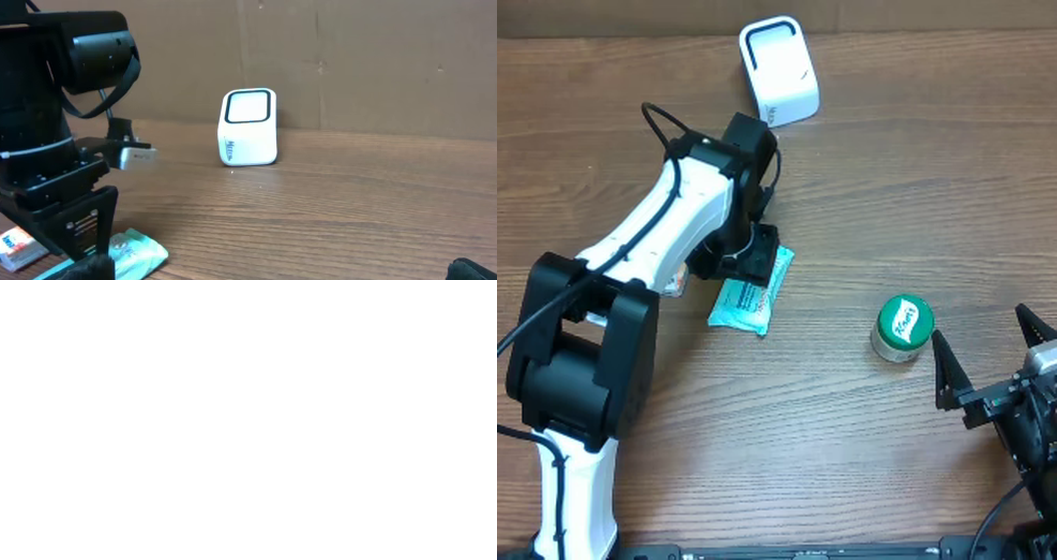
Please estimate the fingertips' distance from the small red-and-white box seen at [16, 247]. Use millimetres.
390 millimeters
